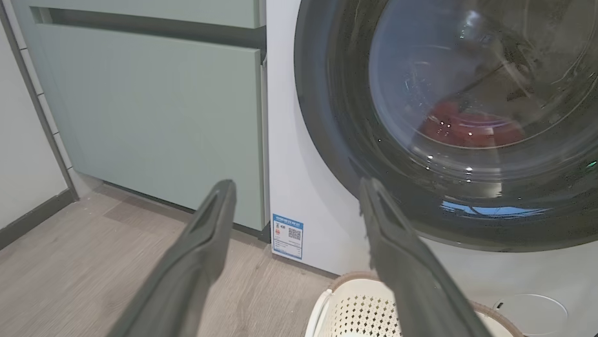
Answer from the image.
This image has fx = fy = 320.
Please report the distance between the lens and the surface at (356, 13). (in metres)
About 0.370 m.
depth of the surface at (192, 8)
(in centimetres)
About 45.5 cm.
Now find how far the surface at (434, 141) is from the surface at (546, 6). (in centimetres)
About 20.4 cm.
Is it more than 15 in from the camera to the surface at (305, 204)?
Yes.
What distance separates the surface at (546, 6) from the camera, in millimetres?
About 315 mm.
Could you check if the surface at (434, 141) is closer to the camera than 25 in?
Yes.
